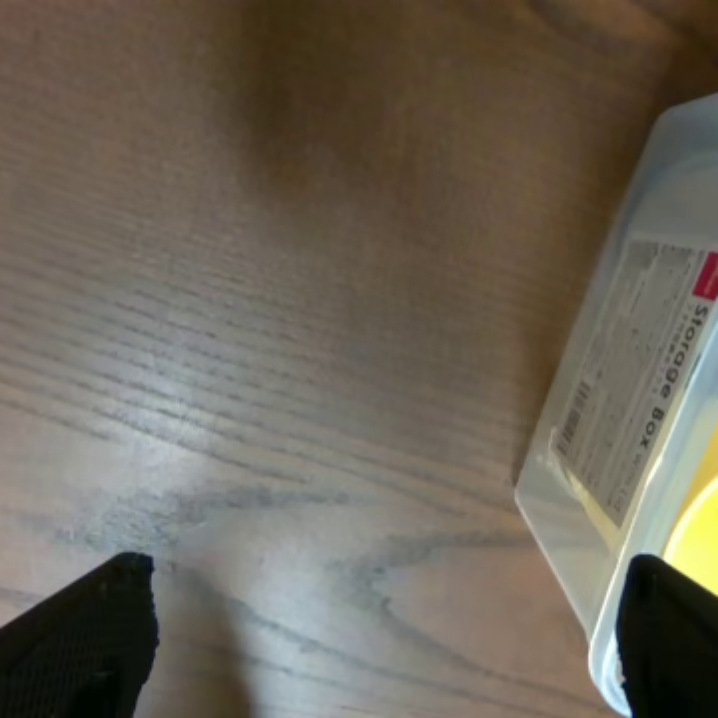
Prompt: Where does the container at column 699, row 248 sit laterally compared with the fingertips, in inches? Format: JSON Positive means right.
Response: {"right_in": 3.5}

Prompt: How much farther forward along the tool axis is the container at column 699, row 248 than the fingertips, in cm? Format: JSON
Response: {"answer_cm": 10.3}

